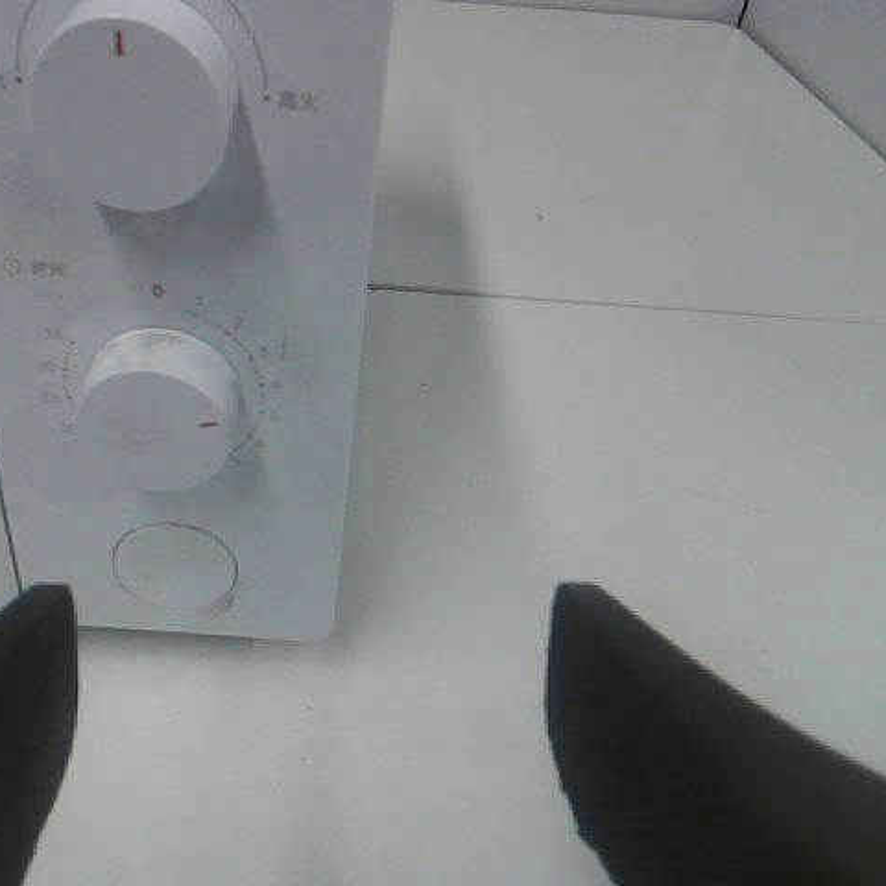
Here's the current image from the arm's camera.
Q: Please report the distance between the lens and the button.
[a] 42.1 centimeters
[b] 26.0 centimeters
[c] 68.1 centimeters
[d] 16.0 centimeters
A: [b] 26.0 centimeters
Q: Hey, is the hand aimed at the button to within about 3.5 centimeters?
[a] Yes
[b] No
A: [b] No
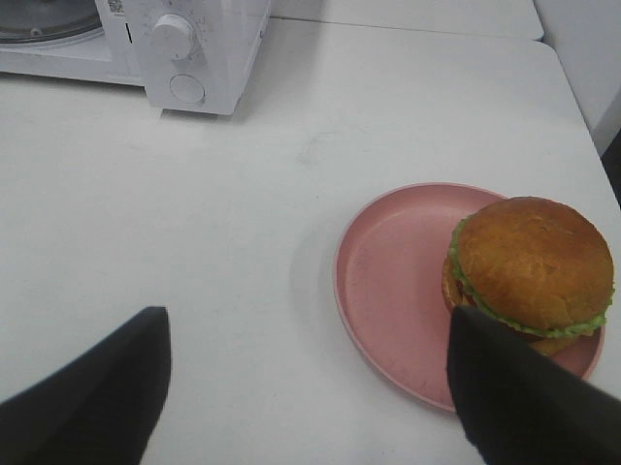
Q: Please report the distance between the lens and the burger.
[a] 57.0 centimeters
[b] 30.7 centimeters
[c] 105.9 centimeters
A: [b] 30.7 centimeters
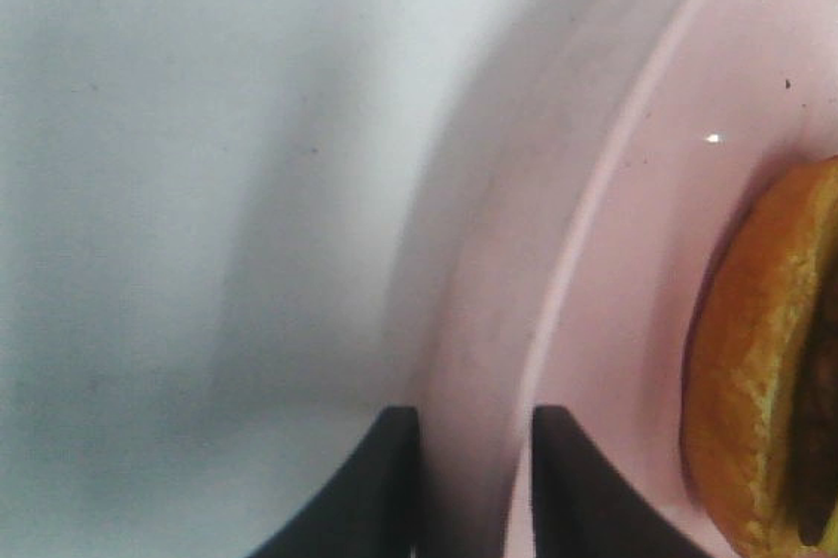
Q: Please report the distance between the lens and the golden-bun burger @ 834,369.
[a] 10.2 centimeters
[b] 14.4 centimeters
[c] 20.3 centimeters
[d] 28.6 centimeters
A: [b] 14.4 centimeters
